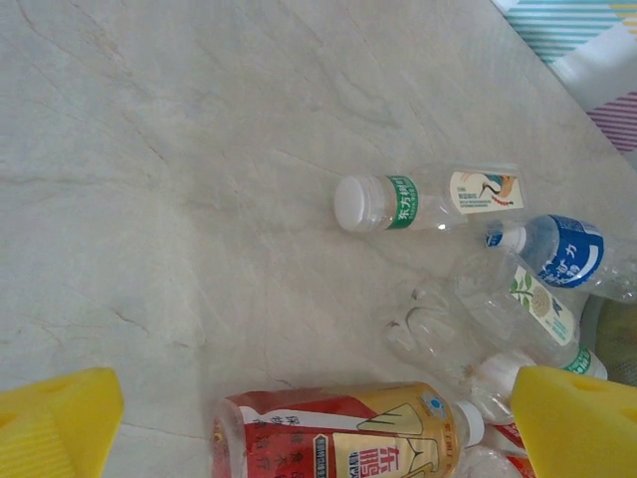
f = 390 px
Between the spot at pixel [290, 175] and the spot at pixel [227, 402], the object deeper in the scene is the spot at pixel [290, 175].
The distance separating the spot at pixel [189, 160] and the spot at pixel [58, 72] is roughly 9.1 cm.
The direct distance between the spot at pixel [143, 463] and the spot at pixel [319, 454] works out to 10.2 cm.
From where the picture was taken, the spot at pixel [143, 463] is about 21.6 cm away.
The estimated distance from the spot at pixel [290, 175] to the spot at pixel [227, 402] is 16.1 cm.
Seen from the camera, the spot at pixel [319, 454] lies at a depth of 19.4 cm.
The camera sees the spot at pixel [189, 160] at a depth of 26.0 cm.
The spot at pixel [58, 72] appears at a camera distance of 23.4 cm.
